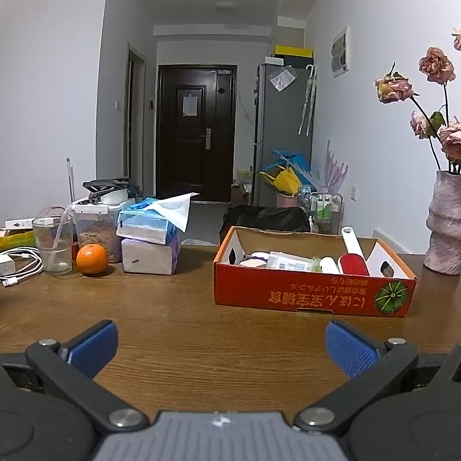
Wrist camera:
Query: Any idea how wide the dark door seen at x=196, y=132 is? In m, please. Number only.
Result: 1.156
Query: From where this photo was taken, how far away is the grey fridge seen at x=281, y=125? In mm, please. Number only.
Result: 3027
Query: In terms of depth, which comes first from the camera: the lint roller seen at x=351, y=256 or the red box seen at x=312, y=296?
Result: red box
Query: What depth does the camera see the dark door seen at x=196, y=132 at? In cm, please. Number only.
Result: 468.2
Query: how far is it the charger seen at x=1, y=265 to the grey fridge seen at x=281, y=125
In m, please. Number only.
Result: 2.931
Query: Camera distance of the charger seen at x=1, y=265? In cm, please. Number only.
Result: 54.6
